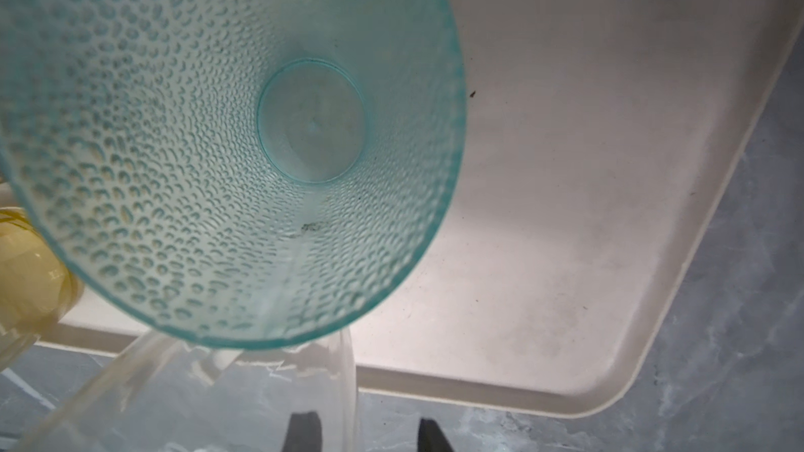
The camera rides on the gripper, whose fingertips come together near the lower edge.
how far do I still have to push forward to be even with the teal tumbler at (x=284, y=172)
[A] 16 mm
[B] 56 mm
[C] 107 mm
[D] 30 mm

C

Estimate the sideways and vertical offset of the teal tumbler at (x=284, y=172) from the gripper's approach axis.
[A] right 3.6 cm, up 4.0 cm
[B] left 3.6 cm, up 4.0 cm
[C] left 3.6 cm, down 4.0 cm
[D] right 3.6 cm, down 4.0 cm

B

